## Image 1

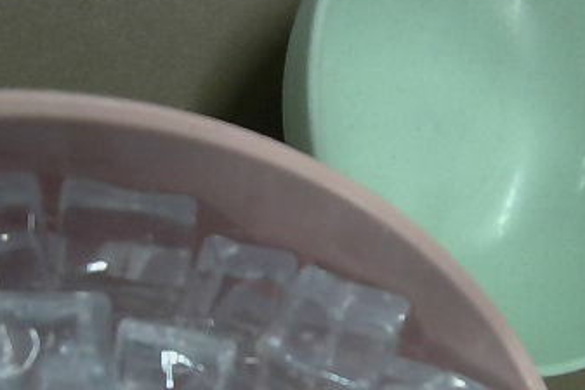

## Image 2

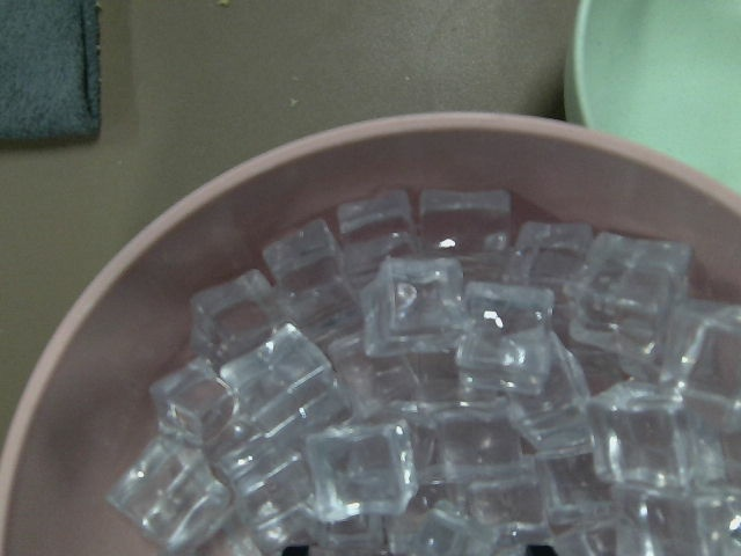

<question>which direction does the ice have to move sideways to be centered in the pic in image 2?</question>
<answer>left</answer>
